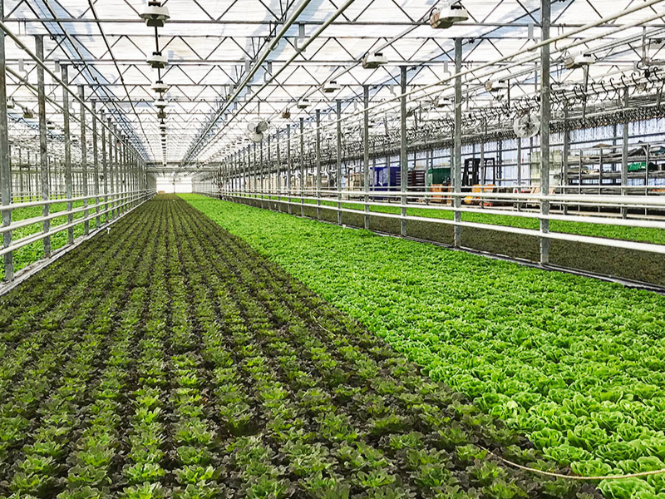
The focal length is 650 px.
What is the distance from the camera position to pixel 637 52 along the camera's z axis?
20302 mm

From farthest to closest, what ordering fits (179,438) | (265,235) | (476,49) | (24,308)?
(476,49) > (265,235) > (24,308) > (179,438)

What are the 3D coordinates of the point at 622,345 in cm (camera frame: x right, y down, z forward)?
(211, 70, 494)

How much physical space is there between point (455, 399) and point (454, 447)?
24.5 inches

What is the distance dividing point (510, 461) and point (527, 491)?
0.29 metres

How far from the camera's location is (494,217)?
788 inches

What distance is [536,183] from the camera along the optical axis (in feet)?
90.0

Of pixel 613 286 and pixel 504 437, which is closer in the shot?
pixel 504 437

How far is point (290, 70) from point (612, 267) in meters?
14.9

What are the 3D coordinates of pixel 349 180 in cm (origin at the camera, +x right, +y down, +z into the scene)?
(103, -428, 4081)

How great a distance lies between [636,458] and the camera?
10.1 feet

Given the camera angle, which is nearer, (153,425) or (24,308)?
(153,425)

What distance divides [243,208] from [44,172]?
796 inches

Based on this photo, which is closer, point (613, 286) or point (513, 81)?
point (613, 286)

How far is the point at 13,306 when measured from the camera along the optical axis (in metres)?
6.41

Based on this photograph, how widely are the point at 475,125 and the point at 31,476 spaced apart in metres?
31.3

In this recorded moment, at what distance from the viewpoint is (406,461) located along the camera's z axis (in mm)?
3033

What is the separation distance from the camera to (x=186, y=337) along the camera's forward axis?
5.26m

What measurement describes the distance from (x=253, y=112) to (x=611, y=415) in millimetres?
29621

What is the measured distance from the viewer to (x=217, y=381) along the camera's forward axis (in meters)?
4.13

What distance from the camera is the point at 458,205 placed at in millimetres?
11765

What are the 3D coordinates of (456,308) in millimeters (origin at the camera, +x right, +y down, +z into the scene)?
(1191, 565, 6386)

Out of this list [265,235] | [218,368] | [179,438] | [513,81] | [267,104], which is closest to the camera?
[179,438]
